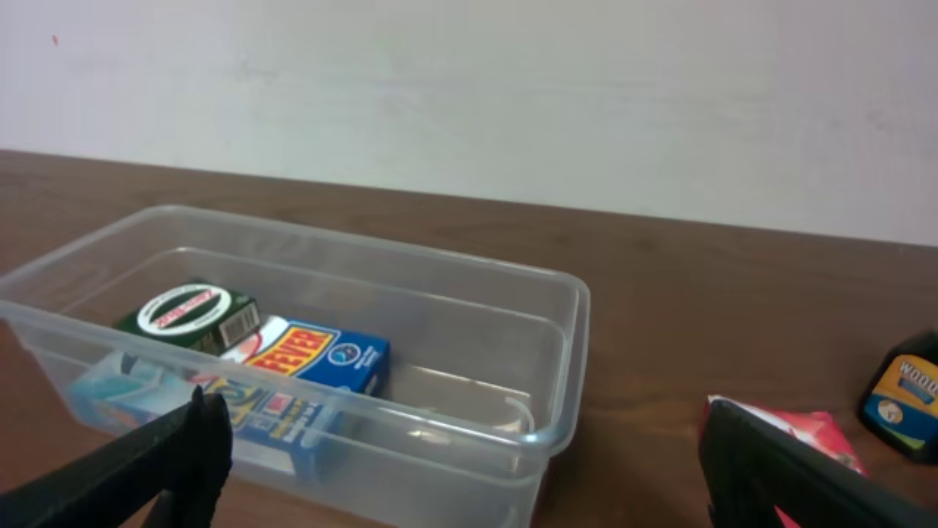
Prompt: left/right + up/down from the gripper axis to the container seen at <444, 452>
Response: The alignment correction needed for the container seen at <444, 452> in the gripper's own frame is 0.9 cm left and 8.3 cm down.

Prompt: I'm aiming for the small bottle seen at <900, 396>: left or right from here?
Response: Going by the photo, right.

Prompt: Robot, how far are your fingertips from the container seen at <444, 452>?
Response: Looks like 11.2 cm.

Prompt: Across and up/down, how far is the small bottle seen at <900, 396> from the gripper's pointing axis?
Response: To line the gripper up with the small bottle seen at <900, 396> in its own frame, it should move 26.9 cm right and 12.6 cm down.

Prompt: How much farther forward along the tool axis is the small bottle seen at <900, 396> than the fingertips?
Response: The small bottle seen at <900, 396> is 16.2 cm ahead.

